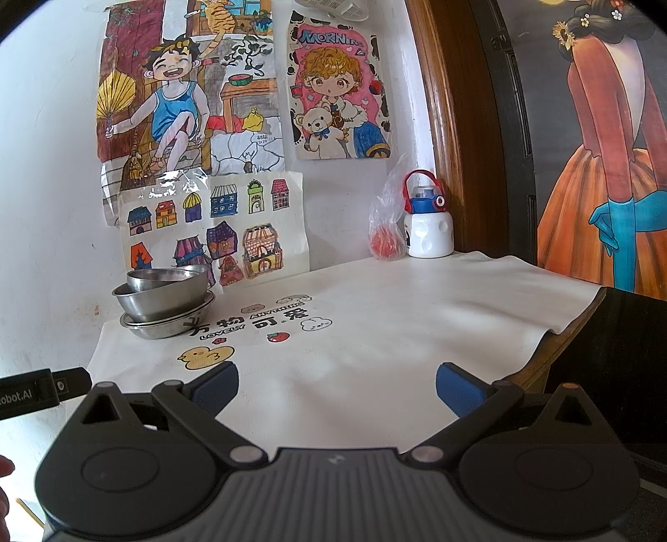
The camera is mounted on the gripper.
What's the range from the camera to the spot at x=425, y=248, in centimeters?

about 65.1 cm

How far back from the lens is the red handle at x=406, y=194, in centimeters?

about 63.9 cm

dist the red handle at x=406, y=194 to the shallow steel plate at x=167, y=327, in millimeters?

about 532 mm

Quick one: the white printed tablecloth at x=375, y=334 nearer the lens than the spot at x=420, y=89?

yes

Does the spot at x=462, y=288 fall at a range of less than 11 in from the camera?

no

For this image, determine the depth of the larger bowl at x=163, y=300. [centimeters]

about 37.8 cm

